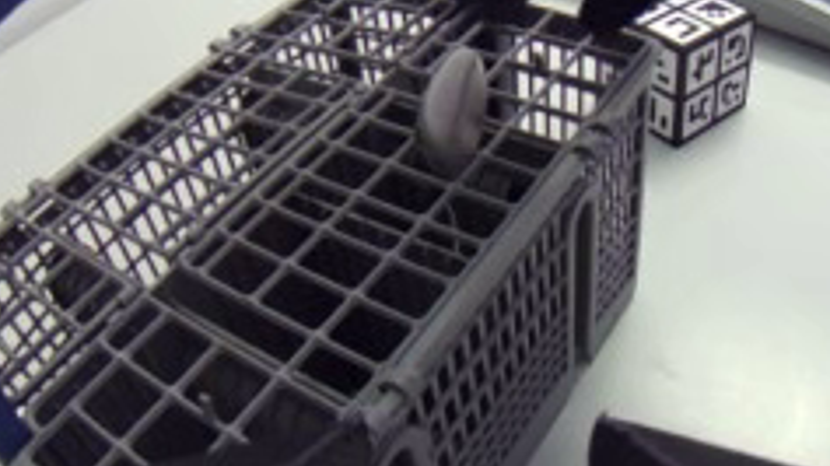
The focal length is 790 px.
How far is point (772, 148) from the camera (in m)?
0.39
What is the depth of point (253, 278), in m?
0.20
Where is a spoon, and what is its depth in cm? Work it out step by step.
Position in the image: (453, 89)
Edge pixels: (438, 165), (468, 46)
Size in pixels = sqrt((468 - 438)^2 + (165 - 46)^2) = 123 px
Actual size ≈ 3.2 cm
Distance from the camera = focal length * actual size / size in pixels = 790 * 3.2 / 123 = 20.6 cm
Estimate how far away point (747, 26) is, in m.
0.38
